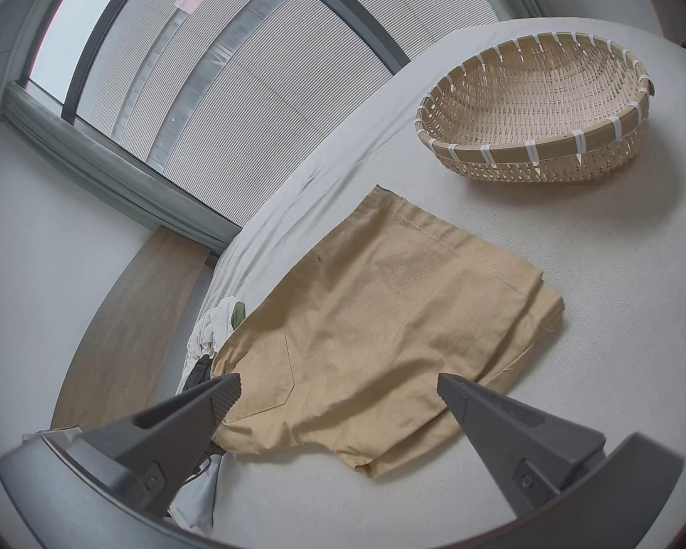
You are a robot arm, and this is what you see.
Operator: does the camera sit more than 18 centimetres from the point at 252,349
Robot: Yep
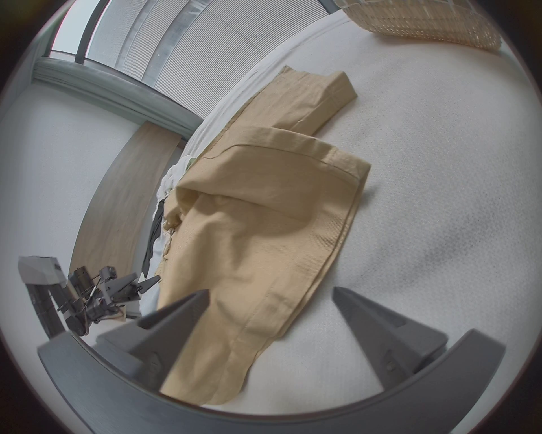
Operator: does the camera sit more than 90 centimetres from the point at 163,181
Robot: Nope
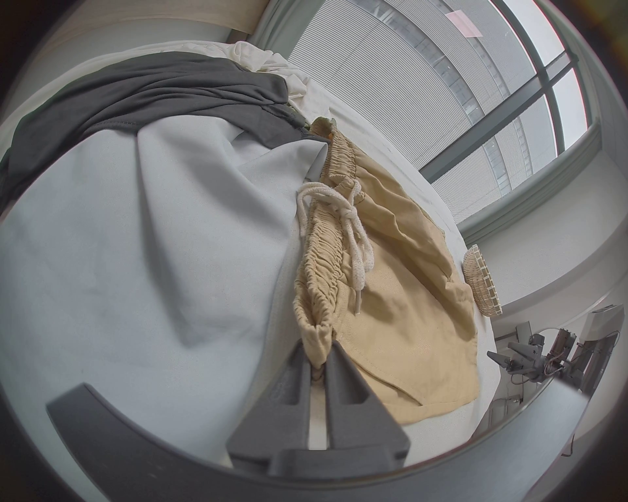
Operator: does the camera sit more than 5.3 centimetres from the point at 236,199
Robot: Yep
